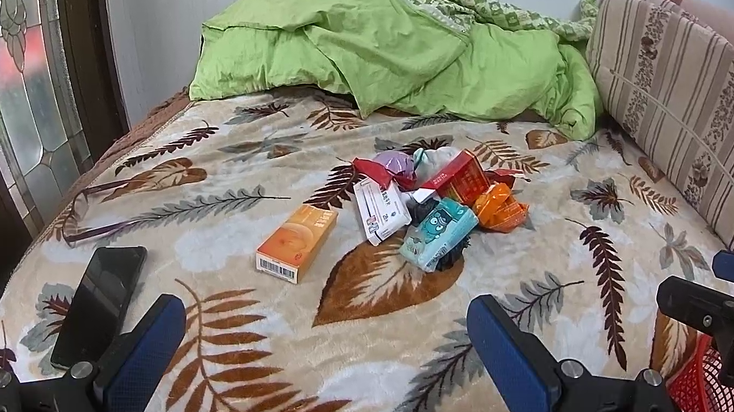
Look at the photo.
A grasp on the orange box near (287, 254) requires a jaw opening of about 45 millimetres.
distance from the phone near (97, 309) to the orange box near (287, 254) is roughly 194 millimetres
